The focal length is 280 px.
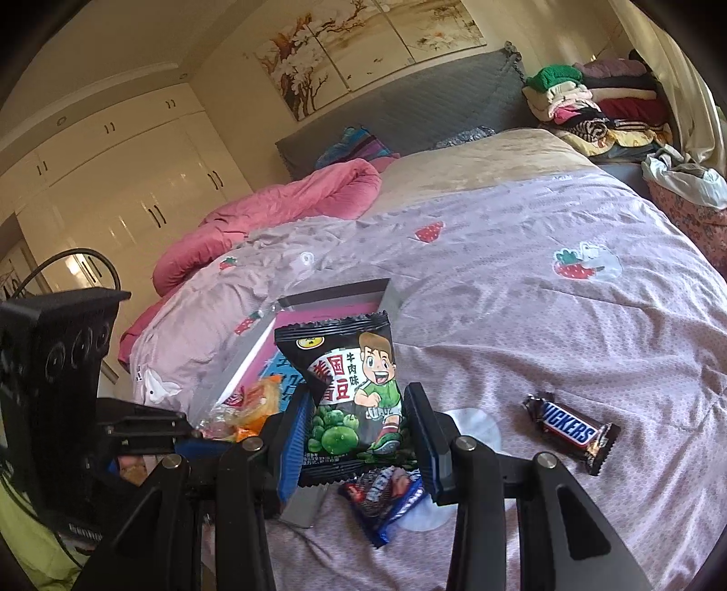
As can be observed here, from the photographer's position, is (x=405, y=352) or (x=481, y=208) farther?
(x=481, y=208)

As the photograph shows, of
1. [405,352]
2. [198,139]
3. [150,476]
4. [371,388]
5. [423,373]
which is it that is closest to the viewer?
[150,476]

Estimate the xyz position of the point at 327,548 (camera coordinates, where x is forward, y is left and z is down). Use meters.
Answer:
(0.162, 0.025, 0.180)

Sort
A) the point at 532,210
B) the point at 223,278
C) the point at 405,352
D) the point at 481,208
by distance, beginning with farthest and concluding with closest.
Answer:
the point at 223,278 > the point at 481,208 > the point at 532,210 > the point at 405,352

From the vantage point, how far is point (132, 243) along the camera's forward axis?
1713mm

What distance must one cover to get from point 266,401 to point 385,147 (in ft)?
6.852

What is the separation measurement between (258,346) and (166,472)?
1.296 ft

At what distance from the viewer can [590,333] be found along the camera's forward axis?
0.182 meters

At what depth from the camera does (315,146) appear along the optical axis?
2.039 meters

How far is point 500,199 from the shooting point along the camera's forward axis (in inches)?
18.95

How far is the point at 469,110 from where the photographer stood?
1397mm

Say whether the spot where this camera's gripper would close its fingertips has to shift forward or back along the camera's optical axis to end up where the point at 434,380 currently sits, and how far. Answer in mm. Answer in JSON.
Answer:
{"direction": "forward", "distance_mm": 109}

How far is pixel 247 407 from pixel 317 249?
0.471 metres

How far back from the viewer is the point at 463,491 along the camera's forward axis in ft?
0.203

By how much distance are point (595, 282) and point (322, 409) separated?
0.296 metres

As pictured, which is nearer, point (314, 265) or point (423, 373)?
point (423, 373)

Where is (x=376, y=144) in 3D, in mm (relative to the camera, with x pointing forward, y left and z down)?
(1795, -120, -1300)

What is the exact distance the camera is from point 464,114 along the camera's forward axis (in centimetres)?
143.1

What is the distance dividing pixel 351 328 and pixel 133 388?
0.582 metres

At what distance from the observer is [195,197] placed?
2.229 m

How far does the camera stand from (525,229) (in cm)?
35.5

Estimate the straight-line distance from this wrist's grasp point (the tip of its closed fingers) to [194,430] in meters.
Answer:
0.119

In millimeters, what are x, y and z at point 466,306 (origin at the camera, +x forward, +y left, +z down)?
(297, -119, -13)

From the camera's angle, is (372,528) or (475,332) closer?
(372,528)

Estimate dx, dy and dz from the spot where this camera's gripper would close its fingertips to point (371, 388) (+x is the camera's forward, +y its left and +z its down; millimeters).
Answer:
(-23, -3, -9)

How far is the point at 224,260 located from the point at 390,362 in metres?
0.770

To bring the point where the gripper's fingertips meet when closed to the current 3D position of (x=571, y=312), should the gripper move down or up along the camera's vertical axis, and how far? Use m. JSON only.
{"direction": "up", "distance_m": 0.042}
